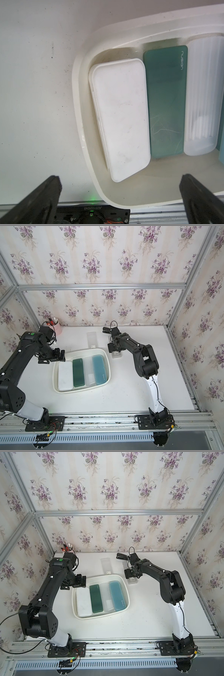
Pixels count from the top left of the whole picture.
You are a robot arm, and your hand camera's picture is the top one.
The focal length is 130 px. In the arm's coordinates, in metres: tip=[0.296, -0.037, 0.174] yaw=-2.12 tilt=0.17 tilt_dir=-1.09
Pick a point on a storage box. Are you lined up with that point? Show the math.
Storage box: at (77, 107)
Where the gripper would land: (115, 118)
Gap right in the picture ~ -0.050 m
Gap up in the picture ~ 0.029 m
Picture right, in the arm's axes = (cos(yaw), sin(yaw)) = (cos(-2.12), sin(-2.12)) = (-0.522, -0.853)
Picture up, in the arm's axes = (-sin(yaw), cos(yaw)) = (0.853, -0.522)
Move = gap right * picture right + gap up * picture up = -0.050 * (-0.522, -0.853) + 0.029 * (0.853, -0.522) = (0.051, 0.028) m
Goal = tip + move = (0.296, -0.037) + (0.051, 0.028) = (0.347, -0.009) m
Length of the move = sqrt(0.051**2 + 0.028**2) = 0.058 m
Lined up (within 0.02 m)? 0.058 >= 0.02, so no
